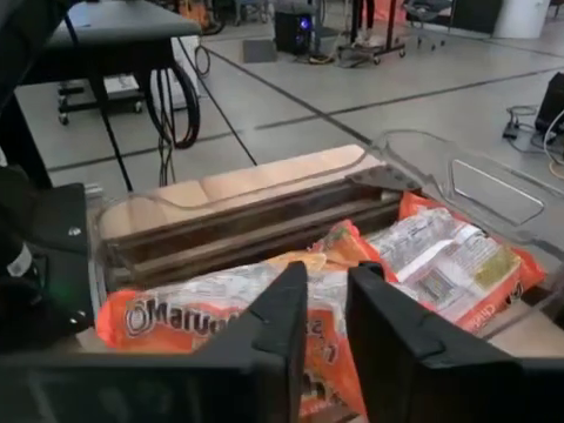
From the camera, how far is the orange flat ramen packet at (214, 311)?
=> 0.13 meters
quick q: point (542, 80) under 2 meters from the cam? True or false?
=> false
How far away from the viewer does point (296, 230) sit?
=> 0.34 meters
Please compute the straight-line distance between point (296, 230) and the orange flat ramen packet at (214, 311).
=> 0.21 meters
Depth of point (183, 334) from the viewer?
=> 0.13 meters
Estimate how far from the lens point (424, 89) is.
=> 3.47 meters
